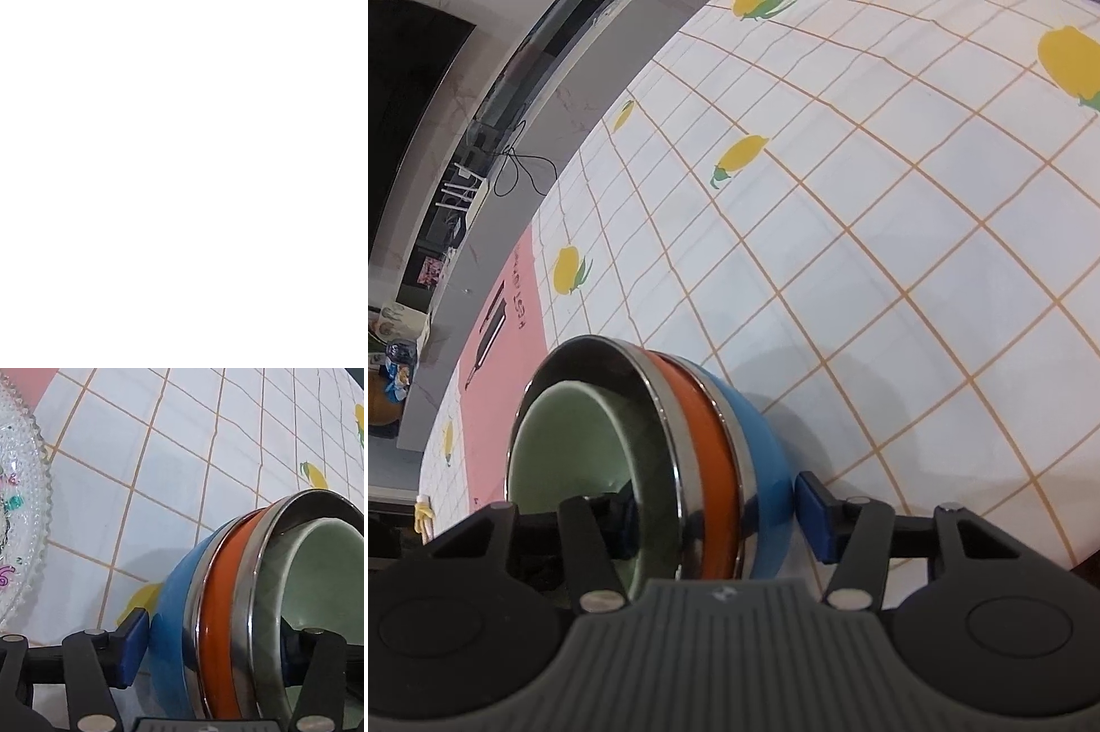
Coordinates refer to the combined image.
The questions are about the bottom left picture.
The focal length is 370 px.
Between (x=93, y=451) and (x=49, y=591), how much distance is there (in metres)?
0.080

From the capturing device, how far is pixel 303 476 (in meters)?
0.320

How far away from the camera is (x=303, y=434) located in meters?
0.343

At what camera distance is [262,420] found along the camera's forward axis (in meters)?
0.303

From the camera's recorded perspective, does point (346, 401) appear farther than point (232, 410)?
Yes

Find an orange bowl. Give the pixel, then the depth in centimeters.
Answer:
(223, 593), 11.6 centimeters

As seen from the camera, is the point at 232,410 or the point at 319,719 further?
the point at 232,410

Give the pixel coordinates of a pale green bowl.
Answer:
(335,579)

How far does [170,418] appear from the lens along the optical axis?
23.4 centimetres

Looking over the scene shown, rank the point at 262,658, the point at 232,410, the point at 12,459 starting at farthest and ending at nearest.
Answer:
the point at 232,410, the point at 12,459, the point at 262,658

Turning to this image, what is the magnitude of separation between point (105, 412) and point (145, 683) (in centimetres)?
15.1

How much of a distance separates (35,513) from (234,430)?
18.2 centimetres

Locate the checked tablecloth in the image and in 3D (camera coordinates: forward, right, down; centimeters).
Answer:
(205, 418), at (25.5, 1.6, -9.3)

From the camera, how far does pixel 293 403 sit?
1.134 feet

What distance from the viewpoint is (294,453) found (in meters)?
0.321

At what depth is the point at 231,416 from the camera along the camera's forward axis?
10.82 inches

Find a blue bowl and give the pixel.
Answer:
(175, 609)

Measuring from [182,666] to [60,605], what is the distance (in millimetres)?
75

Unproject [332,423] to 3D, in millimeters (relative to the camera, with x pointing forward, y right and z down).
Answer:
(398, 177, -150)

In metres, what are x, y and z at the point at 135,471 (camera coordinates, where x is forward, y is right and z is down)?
(0.207, -0.027, -0.044)

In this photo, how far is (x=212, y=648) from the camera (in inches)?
4.39
